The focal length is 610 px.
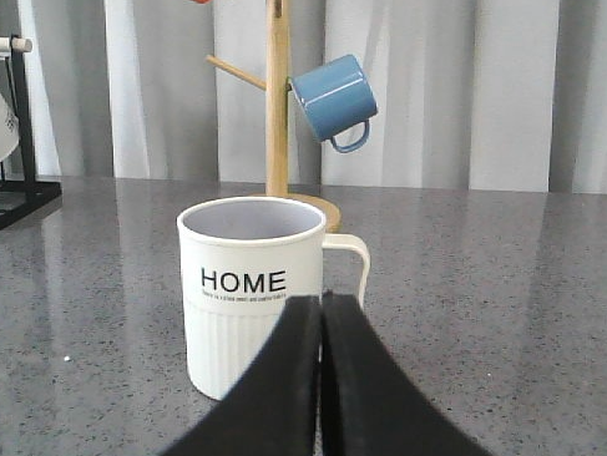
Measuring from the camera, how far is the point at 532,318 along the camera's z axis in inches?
17.64

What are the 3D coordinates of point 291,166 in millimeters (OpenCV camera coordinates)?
(-16, -79, 784)

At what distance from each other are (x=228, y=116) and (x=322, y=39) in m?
0.152

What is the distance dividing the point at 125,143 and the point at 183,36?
15.7 centimetres

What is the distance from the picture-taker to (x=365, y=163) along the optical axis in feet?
2.520

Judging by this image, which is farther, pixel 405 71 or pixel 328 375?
pixel 405 71

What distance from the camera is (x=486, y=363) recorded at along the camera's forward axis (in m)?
0.391

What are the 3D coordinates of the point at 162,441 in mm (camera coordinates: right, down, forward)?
(-71, 108, 322)

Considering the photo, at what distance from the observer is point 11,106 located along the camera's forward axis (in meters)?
0.665

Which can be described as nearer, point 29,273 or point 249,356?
point 249,356

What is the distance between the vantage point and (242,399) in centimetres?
8.3

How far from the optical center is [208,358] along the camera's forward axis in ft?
1.121

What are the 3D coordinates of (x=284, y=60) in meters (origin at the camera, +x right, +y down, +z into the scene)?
(-0.018, -0.162, 0.584)

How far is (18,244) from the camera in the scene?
0.574 m

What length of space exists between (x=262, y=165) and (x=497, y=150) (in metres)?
0.295

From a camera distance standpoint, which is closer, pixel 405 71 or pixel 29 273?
pixel 29 273

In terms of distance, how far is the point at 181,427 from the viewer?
331mm

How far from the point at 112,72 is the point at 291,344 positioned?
0.731 meters

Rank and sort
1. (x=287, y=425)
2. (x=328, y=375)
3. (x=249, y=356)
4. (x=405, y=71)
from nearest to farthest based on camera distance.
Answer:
(x=287, y=425)
(x=328, y=375)
(x=249, y=356)
(x=405, y=71)

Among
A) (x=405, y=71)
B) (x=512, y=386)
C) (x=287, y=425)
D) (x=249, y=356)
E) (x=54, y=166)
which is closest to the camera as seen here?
(x=287, y=425)

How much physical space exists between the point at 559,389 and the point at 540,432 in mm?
46

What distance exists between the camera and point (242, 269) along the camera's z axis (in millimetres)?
316

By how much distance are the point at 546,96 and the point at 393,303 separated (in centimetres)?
39.0
